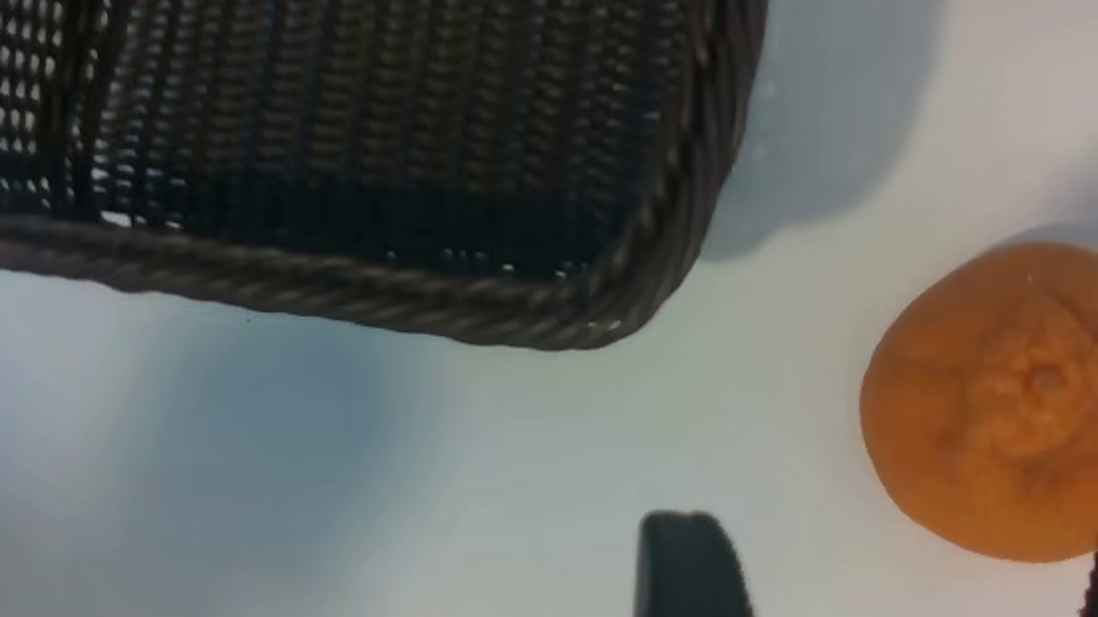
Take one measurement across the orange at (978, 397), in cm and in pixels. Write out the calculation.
Actual size ~ 8.3 cm
Endpoints: (978, 257), (978, 552)
Apparent size = 552 - 257 = 295 px
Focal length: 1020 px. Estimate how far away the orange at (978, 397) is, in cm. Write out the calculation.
Distance from the camera = focal length * actual size / apparent size = 1020 * 8.3 / 295 = 28.7 cm
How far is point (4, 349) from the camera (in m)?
0.47
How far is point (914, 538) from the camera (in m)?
0.33
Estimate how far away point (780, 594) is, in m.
0.34
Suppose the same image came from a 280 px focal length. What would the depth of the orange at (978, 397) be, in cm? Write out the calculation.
Distance from the camera = focal length * actual size / apparent size = 280 * 8.3 / 295 = 7.9 cm
